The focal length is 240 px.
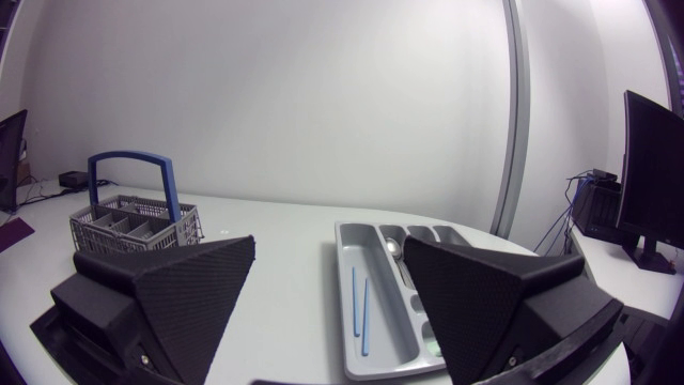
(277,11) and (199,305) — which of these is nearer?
(199,305)

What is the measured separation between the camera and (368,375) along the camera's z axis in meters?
0.181

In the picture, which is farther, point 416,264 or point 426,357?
point 426,357

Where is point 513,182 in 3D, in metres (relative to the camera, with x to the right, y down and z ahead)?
(0.530, 0.006, 0.568)

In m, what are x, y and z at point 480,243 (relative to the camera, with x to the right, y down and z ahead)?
(0.396, 0.169, 0.548)

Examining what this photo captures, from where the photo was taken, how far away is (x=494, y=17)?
673 millimetres

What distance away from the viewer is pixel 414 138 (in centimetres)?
78.4

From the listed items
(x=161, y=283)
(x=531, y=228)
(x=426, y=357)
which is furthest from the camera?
(x=531, y=228)

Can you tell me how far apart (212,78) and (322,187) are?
0.546 m

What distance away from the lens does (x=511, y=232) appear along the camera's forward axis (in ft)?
2.823

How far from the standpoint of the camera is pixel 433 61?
2.381ft

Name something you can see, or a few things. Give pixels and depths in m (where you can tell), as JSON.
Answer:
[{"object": "basket", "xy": [135, 218], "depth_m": 0.304}, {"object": "organizer", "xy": [347, 241]}]

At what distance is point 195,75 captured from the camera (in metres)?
0.712

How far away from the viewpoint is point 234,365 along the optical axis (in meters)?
0.199

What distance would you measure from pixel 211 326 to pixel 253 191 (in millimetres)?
784

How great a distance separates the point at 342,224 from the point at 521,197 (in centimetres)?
86.3

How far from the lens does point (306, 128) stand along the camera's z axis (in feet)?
2.524

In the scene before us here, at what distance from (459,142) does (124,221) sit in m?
0.972
